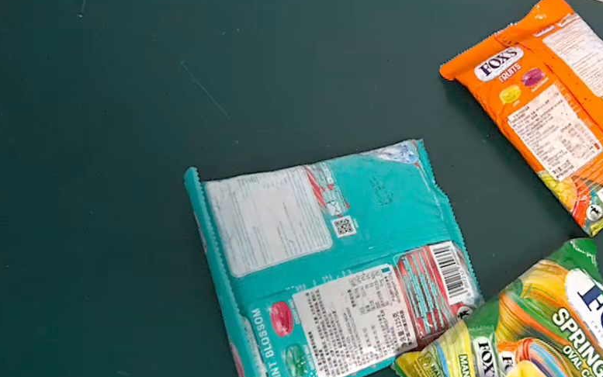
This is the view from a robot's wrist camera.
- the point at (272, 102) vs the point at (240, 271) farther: point at (272, 102)
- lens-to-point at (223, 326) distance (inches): 11.8
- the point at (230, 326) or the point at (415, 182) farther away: point at (415, 182)
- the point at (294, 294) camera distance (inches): 11.3
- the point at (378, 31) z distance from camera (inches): 16.3
